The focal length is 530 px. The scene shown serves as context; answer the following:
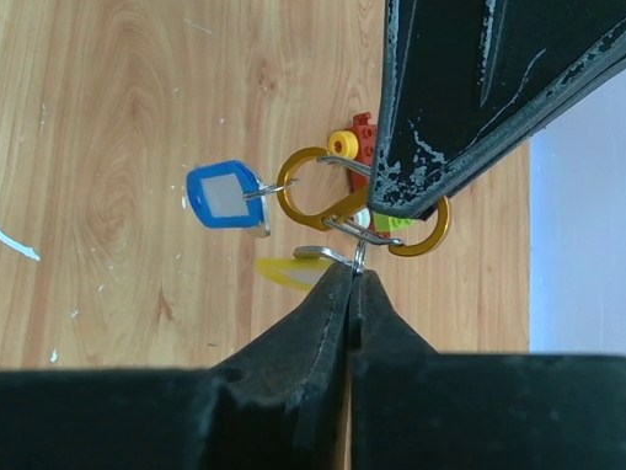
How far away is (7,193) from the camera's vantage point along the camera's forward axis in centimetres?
32.3

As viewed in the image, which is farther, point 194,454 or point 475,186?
point 475,186

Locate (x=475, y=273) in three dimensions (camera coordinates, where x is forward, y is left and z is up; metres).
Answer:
(0.610, -0.193, -0.046)

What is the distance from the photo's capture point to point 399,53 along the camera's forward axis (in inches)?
4.78

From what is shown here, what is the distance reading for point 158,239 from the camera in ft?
1.237

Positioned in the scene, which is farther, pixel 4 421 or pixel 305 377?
pixel 305 377

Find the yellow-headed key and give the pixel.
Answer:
(282, 272)

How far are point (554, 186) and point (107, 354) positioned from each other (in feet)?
1.921

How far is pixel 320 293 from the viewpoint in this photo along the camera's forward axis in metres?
0.123

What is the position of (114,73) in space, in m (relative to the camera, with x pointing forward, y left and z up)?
(0.361, 0.130, 0.107)

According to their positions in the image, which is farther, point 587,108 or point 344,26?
point 587,108

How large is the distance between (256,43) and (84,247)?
0.207m

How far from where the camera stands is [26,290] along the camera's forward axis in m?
0.328

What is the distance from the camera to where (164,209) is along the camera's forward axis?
38.0 cm

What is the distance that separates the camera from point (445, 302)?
0.575 metres

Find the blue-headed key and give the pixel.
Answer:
(219, 195)

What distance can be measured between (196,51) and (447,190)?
1.056 ft

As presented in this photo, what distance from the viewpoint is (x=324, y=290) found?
0.124 metres

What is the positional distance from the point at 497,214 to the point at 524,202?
7.1 cm

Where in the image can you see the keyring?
(412, 249)
